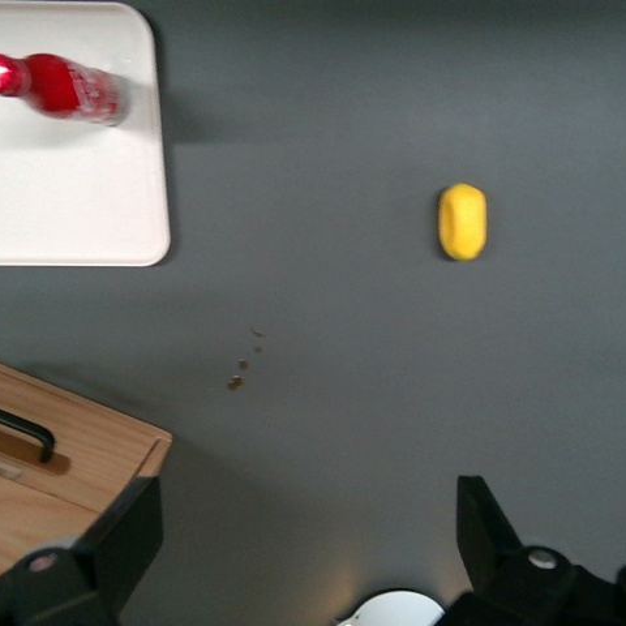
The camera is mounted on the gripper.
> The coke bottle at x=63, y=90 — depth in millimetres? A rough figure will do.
409 mm.
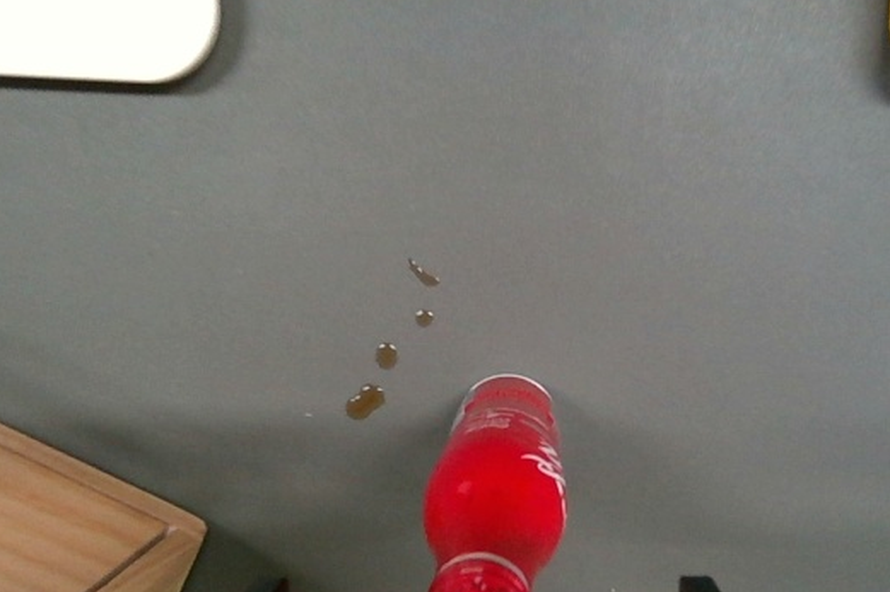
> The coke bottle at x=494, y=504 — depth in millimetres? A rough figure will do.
210 mm.
